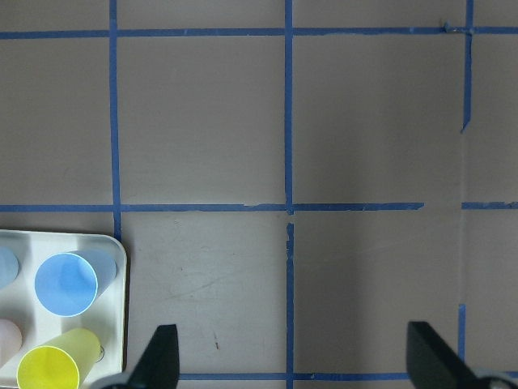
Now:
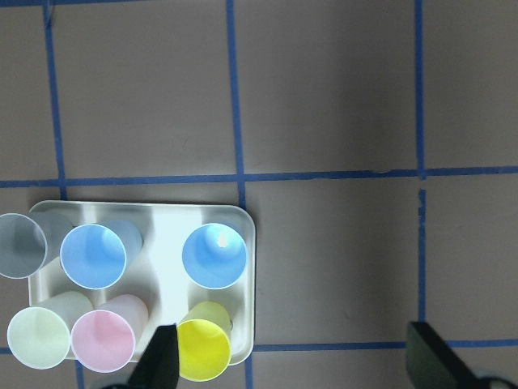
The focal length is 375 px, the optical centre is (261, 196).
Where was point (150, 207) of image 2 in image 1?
[29, 234]
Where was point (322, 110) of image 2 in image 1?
[195, 146]
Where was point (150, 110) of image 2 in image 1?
[32, 141]
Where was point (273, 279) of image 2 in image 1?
[147, 307]
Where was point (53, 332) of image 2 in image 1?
out of view
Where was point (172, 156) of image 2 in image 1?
[52, 185]
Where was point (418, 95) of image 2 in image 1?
[285, 134]
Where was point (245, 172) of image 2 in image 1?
[122, 202]
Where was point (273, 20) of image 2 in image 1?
[150, 62]
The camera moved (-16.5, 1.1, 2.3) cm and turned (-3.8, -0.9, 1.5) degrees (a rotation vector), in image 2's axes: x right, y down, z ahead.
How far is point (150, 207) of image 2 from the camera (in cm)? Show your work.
In image 1: (29, 234)
Lens distortion: small
Without the rotation = (29, 234) rotated by (3.8, 0.9, -1.5) degrees = (39, 215)
Parallax in x = 39 - 150 = -111 px
Pixels from centre = 39 - 261 = -222 px
Depth = (focal length * move right - pixels from centre * move ahead) / parallax = (375 * (-16.5) - (-222) * 2.3) / (-111) = (-6187.5 - (-510.6)) / (-111) = -5676.9 / (-111) = 51.1 cm
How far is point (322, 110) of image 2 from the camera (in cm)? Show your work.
In image 1: (195, 146)
Lens distortion: small
Without the rotation = (195, 146) rotated by (3.8, 0.9, -1.5) degrees = (199, 122)
Parallax in x = 199 - 322 = -123 px
Pixels from centre = 199 - 261 = -62 px
Depth = (focal length * move right - pixels from centre * move ahead) / parallax = (375 * (-16.5) - (-62) * 2.3) / (-123) = (-6187.5 - (-142.6)) / (-123) = -6044.9 / (-123) = 49.1 cm
